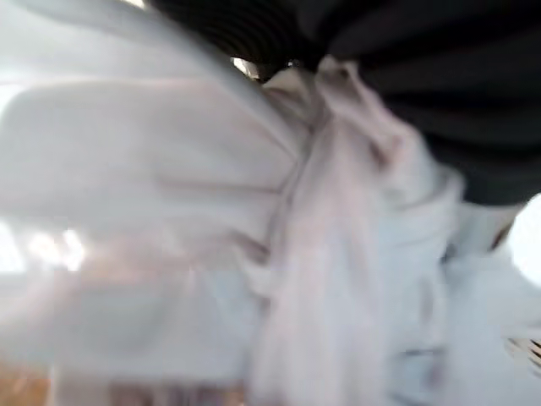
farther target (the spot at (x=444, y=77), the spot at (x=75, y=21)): The spot at (x=75, y=21)
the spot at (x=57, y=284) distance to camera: 0.10 meters
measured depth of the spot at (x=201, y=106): 0.09 meters
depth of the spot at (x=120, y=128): 0.09 meters
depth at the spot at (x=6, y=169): 0.09 meters
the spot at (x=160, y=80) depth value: 0.09 meters
